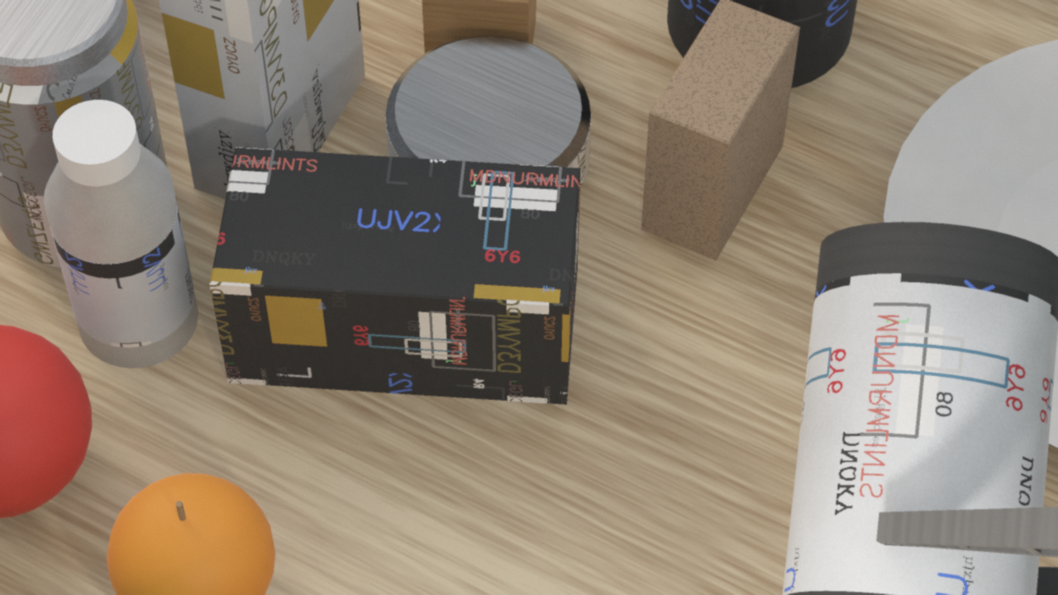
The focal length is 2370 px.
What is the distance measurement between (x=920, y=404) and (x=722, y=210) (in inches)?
12.41

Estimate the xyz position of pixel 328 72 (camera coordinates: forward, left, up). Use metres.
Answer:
(0.987, 0.083, 0.094)

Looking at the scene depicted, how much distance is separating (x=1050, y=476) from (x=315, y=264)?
295 millimetres

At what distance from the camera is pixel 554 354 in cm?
90.6

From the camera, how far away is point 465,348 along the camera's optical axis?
2.977 ft

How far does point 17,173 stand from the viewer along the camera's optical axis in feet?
3.014

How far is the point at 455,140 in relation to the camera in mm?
967

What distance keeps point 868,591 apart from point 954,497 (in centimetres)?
3.4

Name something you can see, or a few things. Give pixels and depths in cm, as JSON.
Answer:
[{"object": "bottle", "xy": [119, 239], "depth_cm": 87.7}]

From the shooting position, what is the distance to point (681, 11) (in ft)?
3.321

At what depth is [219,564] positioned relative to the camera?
0.839 m

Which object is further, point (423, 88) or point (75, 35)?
point (423, 88)

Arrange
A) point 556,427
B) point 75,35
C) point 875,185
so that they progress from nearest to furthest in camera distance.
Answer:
point 75,35, point 556,427, point 875,185

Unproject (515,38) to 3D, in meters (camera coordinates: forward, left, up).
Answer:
(1.011, 0.006, 0.110)

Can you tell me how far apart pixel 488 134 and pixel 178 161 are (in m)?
0.137

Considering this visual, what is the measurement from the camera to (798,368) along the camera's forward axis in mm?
946

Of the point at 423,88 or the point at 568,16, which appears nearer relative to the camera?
the point at 423,88

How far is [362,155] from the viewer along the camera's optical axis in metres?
0.919
